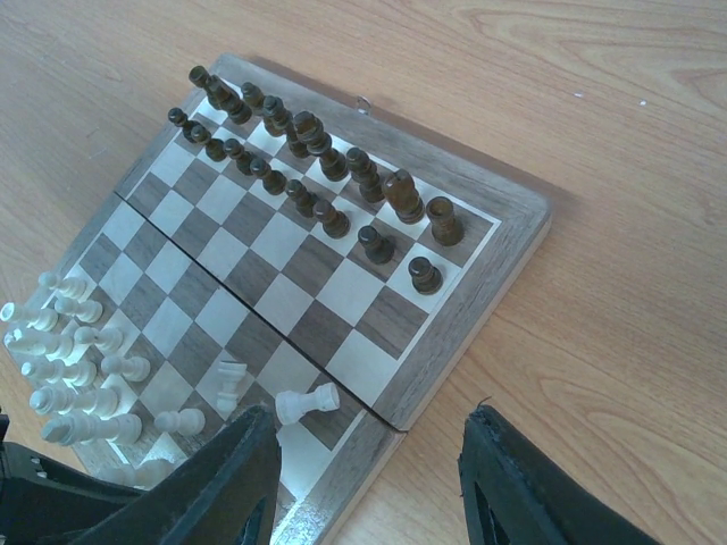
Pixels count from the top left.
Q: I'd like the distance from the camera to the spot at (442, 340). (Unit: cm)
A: The camera is 22.7 centimetres from the spot at (442, 340).
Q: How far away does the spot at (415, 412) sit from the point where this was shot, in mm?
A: 224 millimetres from the camera.
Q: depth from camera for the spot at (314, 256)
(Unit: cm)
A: 26.8 centimetres.
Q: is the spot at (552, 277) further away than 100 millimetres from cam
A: Yes
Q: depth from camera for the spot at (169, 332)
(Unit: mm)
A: Roughly 286 millimetres.
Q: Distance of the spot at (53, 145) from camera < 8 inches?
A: No
